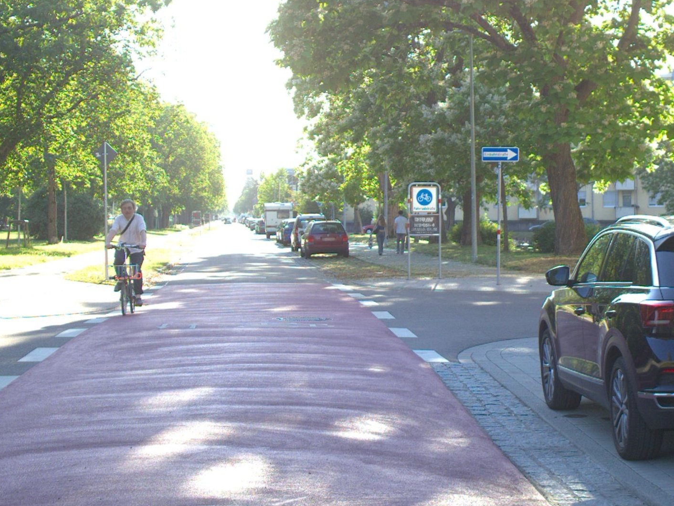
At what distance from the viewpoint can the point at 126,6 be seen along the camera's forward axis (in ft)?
154

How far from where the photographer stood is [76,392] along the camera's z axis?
1441 cm

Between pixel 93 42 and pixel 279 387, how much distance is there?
32.7 m

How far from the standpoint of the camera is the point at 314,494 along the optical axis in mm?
9362

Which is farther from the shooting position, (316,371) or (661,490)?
(316,371)

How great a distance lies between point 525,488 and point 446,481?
18.8 inches

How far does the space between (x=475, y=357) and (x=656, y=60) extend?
2624cm

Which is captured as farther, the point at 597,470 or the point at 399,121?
the point at 399,121

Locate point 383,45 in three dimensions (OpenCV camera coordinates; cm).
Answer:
(124, -549, 4363)

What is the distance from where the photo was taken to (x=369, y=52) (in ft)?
140

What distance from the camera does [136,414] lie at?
12.9 m

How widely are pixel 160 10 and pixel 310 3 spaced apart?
329 inches

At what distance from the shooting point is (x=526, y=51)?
42497 mm

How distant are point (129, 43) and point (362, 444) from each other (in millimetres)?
43467

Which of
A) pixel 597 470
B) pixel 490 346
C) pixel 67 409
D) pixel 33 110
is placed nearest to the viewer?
pixel 597 470

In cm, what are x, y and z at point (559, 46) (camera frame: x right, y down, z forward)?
(578, -534, 4247)

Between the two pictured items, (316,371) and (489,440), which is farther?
(316,371)

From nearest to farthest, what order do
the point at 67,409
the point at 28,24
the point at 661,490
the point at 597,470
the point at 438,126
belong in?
the point at 661,490
the point at 597,470
the point at 67,409
the point at 28,24
the point at 438,126

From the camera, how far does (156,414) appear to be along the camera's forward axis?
1280cm

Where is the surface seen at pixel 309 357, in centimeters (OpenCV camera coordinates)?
(-29, 110, 1736)

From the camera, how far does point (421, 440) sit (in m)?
11.5

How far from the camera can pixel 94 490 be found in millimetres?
9585

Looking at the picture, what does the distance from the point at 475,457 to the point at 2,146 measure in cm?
4033
